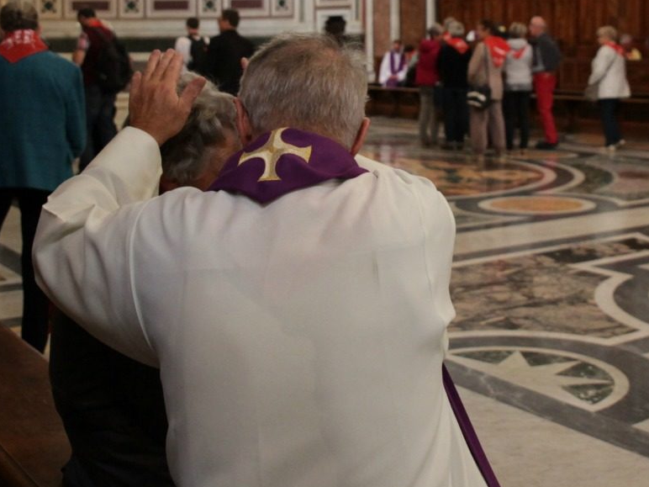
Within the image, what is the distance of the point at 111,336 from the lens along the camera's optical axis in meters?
1.79

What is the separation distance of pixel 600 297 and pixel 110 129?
5804mm

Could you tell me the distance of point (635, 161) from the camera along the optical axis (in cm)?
1223

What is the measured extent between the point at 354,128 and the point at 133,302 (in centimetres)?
43

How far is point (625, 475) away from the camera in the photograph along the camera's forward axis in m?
3.56

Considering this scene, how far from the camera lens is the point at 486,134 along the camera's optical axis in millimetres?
13330

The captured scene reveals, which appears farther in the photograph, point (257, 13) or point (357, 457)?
point (257, 13)

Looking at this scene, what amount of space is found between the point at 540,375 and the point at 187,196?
3215 mm

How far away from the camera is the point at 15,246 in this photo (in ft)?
26.1

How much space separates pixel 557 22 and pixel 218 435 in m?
17.0

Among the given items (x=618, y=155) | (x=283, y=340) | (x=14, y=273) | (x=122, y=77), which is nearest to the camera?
(x=283, y=340)

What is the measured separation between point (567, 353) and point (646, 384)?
0.53 meters

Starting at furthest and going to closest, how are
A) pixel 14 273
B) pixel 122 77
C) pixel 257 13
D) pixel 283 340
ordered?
pixel 257 13, pixel 122 77, pixel 14 273, pixel 283 340

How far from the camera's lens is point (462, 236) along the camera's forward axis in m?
7.74

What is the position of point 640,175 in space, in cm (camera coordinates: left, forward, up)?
(-314, 1098, 67)

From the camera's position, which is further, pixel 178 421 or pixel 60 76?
pixel 60 76

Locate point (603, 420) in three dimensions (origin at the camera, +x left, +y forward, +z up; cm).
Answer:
(-101, 407, -64)

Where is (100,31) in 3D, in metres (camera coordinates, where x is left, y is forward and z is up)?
(1.86, 9.50, 1.77)

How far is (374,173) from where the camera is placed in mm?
1704

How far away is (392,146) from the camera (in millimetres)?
14343

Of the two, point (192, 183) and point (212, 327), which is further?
point (192, 183)

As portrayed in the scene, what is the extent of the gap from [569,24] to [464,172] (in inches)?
278

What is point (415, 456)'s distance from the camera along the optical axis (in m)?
1.62
